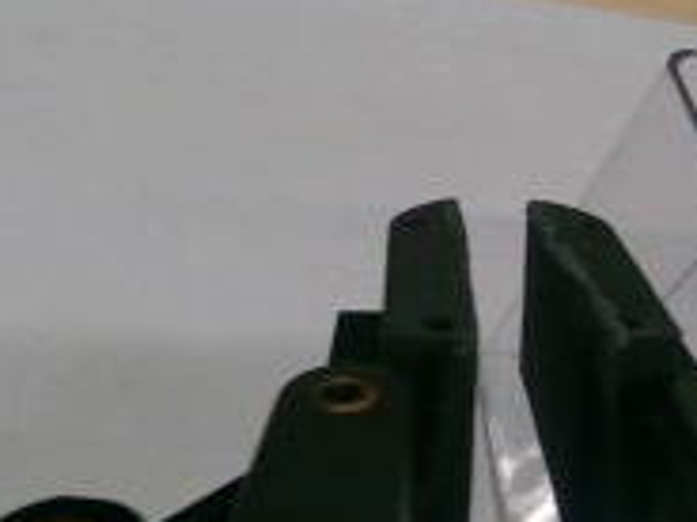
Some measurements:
Prompt: Quick one: depth of point <414, 187>? Report lengths in mm. Leave out the unit.
Response: 251

Prompt: how far away is point <187, 255> from the camera in this shot
Report lengths in mm. Leave out the unit.
Response: 219

Prompt: Does the camera see point <164, 122> at a greater distance than point <577, 20>? True or false?
Response: False

Prompt: What's the camera depth reading for point <89, 452>? Report lengths in mm. Leave out the unit.
Response: 183

